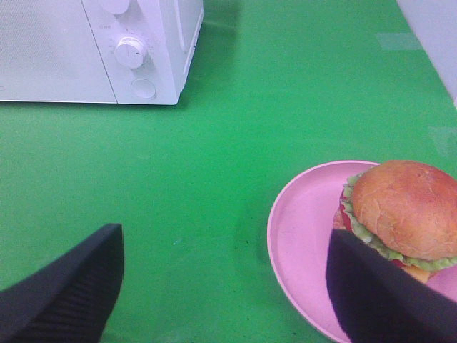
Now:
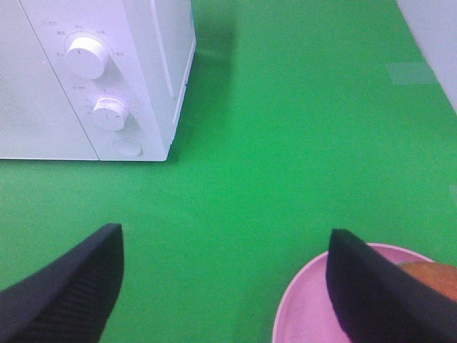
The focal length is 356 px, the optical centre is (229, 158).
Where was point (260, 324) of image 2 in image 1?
[258, 229]
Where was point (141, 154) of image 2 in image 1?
[154, 97]
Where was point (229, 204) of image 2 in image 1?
[232, 141]
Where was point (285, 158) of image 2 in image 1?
[282, 106]
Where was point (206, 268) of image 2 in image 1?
[211, 188]
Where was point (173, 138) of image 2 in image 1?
[183, 88]
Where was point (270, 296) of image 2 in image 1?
[267, 208]
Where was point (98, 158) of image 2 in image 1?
[117, 101]
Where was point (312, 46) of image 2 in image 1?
[309, 19]
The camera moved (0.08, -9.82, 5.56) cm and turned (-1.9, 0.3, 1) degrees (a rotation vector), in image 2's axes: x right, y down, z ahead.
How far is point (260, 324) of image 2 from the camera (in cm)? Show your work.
In image 1: (258, 229)
Lens distortion: small
Without the rotation = (258, 229) rotated by (1.9, -0.3, -1) degrees = (257, 216)
Shift in y = 216 - 324 = -108 px
Pixels from centre = 216 - 158 = 58 px
Depth = (focal length × move down - pixels from centre × move ahead) / shift = (356 × (-9.82) - 58 × 5.56) / (-108) = (-3495.92 - 322.48) / (-108) = -3818.4 / (-108) = 35.4 cm
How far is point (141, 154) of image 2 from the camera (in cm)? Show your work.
In image 1: (154, 97)
Lens distortion: small
Without the rotation = (154, 97) rotated by (1.9, -0.3, -1) degrees = (150, 86)
Shift in y = 86 - 154 = -68 px
Pixels from centre = 86 - 158 = -72 px
Depth = (focal length × move down - pixels from centre × move ahead) / shift = (356 × (-9.82) - (-72) × 5.56) / (-68) = (-3495.92 - (-400.32)) / (-68) = -3095.6 / (-68) = 45.5 cm
